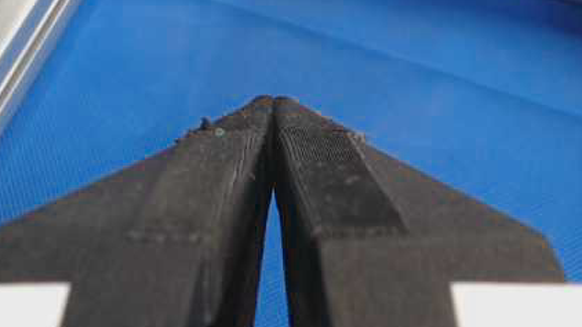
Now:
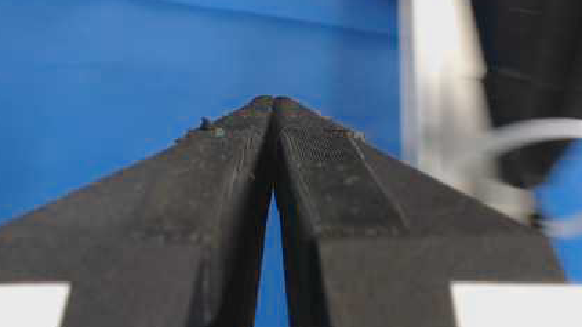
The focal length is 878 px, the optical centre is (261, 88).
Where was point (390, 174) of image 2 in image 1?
on the gripper
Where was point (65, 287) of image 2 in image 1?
on the gripper
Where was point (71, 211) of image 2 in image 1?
on the gripper
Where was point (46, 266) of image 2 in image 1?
on the gripper
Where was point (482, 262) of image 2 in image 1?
on the gripper
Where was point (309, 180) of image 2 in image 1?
on the gripper
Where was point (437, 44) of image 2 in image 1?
out of view
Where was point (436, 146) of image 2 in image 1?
out of view
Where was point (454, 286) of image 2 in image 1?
on the gripper
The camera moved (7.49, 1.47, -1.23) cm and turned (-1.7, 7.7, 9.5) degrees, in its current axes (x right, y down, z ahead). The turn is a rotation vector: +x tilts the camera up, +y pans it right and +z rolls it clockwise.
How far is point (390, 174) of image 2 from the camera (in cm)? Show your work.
Match in image 1: it moves with the camera, so can't triangulate
Depth by eye: about 10.0 cm
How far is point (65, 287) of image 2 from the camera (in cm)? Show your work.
Match in image 1: it moves with the camera, so can't triangulate
Depth by eye: about 6.9 cm
